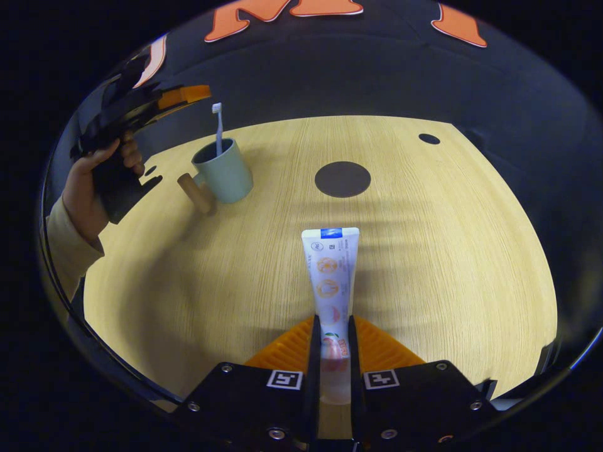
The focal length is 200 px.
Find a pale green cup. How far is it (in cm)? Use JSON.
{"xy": [223, 171], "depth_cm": 26.5}
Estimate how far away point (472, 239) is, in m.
0.248
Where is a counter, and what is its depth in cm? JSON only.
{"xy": [443, 251], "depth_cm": 24.2}
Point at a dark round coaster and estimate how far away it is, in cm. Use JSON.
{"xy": [342, 179], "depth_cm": 33.0}
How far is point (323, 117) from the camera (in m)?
0.496
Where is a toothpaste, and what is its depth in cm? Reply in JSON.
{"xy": [331, 270], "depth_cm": 11.2}
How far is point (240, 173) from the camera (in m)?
0.297
